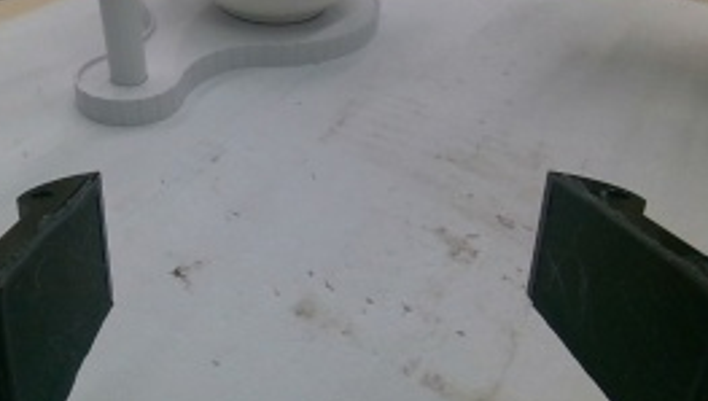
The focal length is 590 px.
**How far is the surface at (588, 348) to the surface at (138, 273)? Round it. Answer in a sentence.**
They're about 7 in apart.

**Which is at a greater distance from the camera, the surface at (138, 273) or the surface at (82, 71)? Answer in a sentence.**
The surface at (82, 71), it's more distant.

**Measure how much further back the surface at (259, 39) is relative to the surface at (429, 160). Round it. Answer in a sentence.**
I'd say 2 in.

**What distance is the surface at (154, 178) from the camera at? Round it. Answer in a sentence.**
It's about 10 in away.

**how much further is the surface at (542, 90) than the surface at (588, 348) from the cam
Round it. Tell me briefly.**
Around 11 in, I think.

